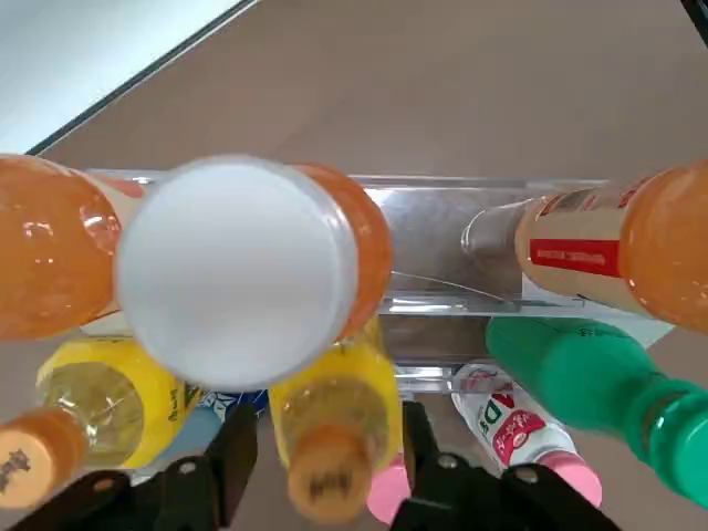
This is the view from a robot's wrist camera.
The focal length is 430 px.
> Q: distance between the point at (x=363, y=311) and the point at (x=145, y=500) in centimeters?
7.3 cm
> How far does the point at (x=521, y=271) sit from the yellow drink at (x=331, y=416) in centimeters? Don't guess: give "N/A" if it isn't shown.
16.4 cm
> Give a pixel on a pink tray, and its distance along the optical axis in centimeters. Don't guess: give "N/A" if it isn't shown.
N/A
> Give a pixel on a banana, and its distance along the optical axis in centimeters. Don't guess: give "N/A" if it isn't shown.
N/A
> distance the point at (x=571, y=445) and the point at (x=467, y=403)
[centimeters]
11.7 cm
